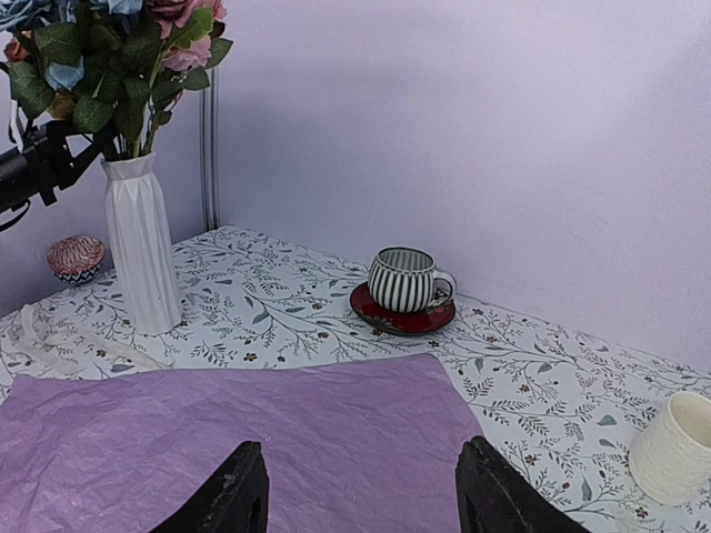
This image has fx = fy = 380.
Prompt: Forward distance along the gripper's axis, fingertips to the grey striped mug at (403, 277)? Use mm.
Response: Roughly 393 mm.

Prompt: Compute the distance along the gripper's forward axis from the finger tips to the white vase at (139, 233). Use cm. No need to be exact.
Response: About 32 cm.

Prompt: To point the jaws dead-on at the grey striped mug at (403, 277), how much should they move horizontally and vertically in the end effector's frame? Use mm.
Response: The sideways and vertical offset from the gripper's axis to the grey striped mug at (403, 277) is 64 mm right and 145 mm down.

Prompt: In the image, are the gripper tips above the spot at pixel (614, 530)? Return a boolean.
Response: True.

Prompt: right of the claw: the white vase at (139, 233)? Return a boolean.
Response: false

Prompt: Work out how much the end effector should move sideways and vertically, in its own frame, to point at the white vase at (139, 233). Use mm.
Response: Aligning the claw with the white vase at (139, 233) in gripper coordinates takes 262 mm left and 51 mm down.

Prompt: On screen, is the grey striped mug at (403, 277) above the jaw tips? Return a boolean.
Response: True.

